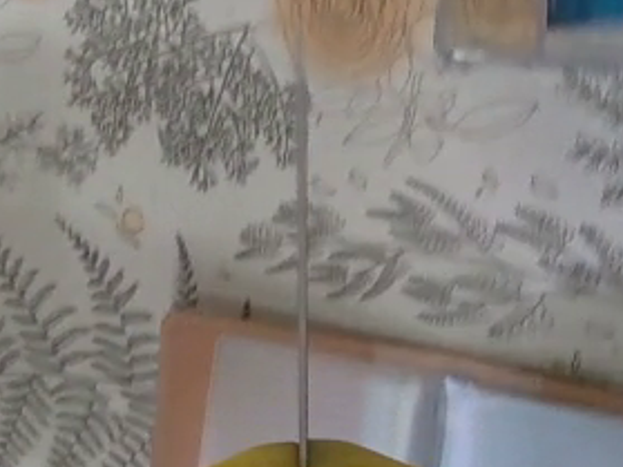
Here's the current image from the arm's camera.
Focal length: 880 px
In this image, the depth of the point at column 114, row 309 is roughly 26.8 cm.
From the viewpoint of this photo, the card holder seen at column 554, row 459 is 22.4 cm away.
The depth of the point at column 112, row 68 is 25.5 cm.
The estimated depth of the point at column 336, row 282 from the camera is 23.9 cm.
